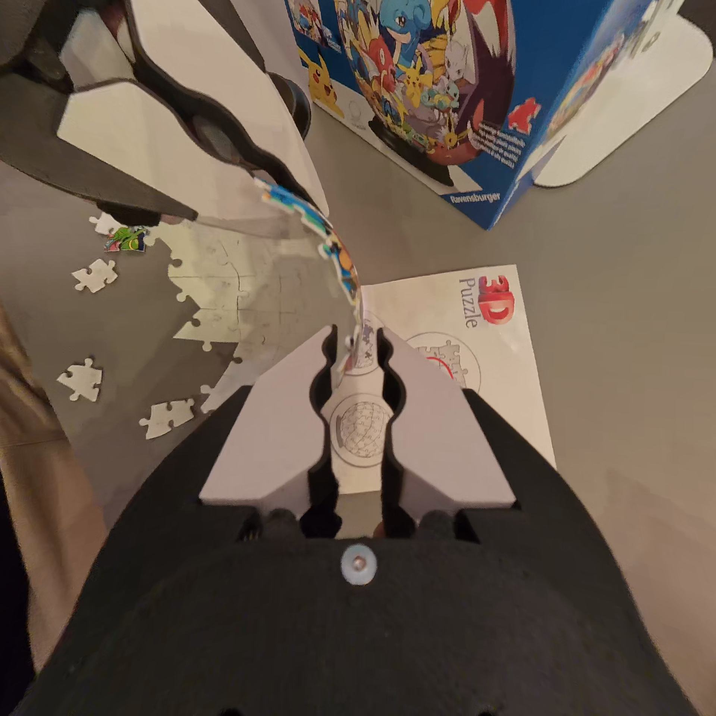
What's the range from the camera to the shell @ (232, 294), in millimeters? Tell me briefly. 194 millimeters.
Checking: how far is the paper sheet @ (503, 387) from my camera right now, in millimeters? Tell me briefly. 209 millimeters from the camera.
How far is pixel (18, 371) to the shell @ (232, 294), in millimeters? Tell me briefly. I get 259 millimeters.
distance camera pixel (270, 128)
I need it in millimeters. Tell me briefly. Roughly 120 millimeters.
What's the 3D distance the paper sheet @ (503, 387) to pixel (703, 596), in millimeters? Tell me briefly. Roughly 162 millimeters.
